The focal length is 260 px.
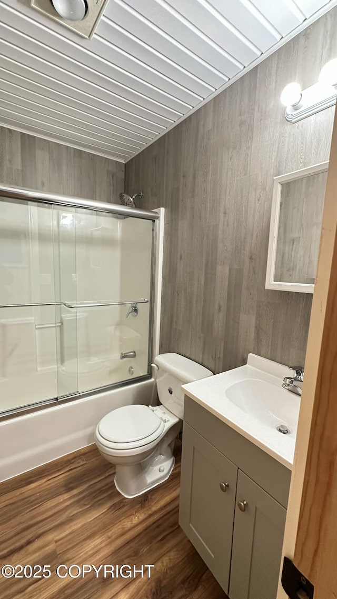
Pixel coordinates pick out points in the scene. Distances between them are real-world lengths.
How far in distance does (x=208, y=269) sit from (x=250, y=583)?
4.67ft

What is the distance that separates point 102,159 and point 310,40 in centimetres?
180

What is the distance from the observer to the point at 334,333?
0.30 metres

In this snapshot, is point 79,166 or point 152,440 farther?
point 79,166

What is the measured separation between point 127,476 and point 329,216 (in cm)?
174

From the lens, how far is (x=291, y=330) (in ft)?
4.07

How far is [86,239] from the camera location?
2.21m

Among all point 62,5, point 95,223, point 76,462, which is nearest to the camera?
point 62,5

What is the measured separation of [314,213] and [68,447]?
6.97 feet

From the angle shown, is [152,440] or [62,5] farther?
[152,440]

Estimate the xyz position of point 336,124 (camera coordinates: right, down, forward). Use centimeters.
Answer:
(21, -22, 32)

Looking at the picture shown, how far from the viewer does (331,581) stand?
1.06ft

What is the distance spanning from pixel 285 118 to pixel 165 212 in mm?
1023

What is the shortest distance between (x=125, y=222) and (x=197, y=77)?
1.13m

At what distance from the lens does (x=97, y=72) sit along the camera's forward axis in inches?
55.5

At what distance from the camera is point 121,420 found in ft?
5.23

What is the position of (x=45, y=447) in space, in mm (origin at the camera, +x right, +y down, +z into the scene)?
(-851, 1022, 1771)

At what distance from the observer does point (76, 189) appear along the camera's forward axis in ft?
7.56

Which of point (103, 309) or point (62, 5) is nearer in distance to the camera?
point (62, 5)

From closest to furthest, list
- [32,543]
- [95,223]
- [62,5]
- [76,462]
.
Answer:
[62,5] → [32,543] → [76,462] → [95,223]

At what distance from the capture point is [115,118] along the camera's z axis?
72.2 inches

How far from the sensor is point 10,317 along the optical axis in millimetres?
2129

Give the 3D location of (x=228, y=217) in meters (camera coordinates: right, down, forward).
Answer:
(0.35, -0.49, 1.52)
